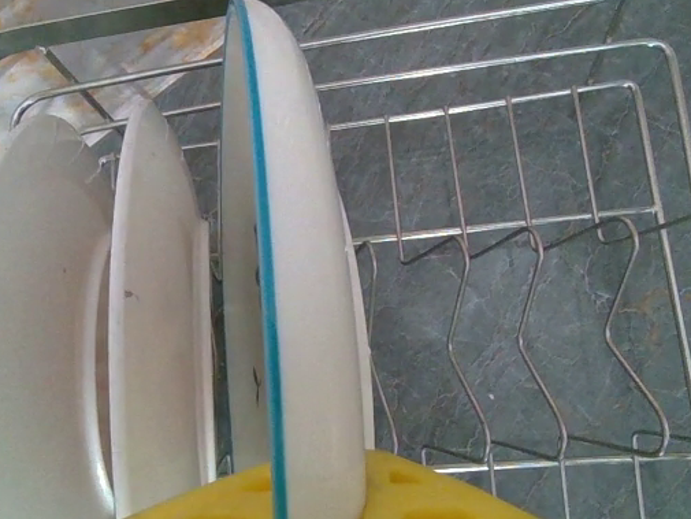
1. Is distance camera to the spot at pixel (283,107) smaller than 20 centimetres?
yes
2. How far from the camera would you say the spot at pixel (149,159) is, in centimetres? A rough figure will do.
Depth: 13 centimetres.
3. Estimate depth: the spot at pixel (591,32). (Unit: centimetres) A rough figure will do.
Roughly 29 centimetres from the viewpoint.
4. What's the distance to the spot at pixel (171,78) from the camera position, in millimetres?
About 323 millimetres.
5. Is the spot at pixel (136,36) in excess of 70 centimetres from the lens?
no
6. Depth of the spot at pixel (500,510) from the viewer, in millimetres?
Looks like 69 millimetres.
